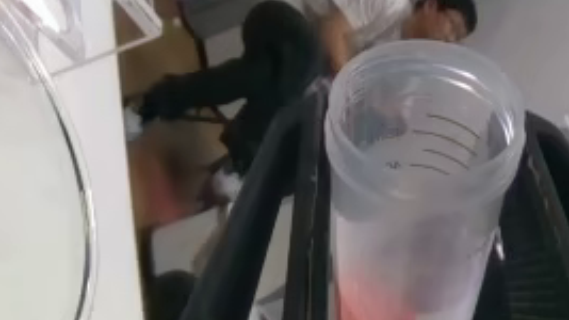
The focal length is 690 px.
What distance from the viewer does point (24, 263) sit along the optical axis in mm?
297

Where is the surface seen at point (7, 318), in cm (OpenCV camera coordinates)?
(-10.4, 6.0, 27.5)

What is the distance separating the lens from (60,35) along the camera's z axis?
0.393 metres

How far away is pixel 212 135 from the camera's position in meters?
3.028

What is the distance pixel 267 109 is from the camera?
7.344 ft

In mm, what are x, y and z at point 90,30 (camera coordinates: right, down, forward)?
(-120, -81, 448)

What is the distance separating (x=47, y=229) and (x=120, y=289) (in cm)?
5.9

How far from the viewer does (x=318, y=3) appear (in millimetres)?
2347

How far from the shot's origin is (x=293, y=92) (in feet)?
7.240

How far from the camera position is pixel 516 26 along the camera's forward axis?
323.0 cm

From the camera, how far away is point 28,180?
322 mm
